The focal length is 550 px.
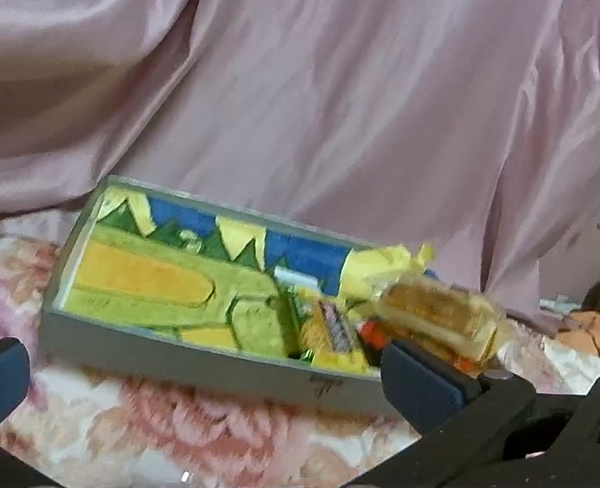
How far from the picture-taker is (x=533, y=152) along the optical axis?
0.789 meters

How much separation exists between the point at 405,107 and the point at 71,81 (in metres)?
0.393

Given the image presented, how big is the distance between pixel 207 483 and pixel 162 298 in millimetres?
150

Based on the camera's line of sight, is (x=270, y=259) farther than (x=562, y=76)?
No

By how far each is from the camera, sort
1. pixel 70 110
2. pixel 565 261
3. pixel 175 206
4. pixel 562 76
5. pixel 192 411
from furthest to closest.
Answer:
pixel 565 261, pixel 562 76, pixel 175 206, pixel 70 110, pixel 192 411

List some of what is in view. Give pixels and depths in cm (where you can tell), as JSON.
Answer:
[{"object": "small yellow snack packet", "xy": [334, 335], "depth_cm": 40.5}, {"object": "floral bedspread", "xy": [200, 432], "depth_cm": 36.5}, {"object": "crumpled yellow wrapper", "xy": [389, 264]}, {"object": "grey tray", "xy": [127, 351], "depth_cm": 31.1}]

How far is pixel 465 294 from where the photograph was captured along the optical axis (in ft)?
1.414

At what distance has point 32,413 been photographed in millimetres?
319

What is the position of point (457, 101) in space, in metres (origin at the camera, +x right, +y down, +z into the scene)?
(0.211, -0.181, 0.676)

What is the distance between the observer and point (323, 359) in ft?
1.201

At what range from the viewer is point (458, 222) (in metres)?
0.814

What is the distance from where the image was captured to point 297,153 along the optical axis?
641 mm

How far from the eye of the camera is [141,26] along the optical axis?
42.9 cm

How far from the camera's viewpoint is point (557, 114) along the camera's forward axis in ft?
2.493

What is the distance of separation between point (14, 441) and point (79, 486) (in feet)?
0.169

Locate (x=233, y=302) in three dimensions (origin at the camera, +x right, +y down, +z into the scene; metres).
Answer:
(-0.054, 0.048, 0.448)

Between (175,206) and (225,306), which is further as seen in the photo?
(175,206)

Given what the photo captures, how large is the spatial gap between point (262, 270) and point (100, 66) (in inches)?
9.56
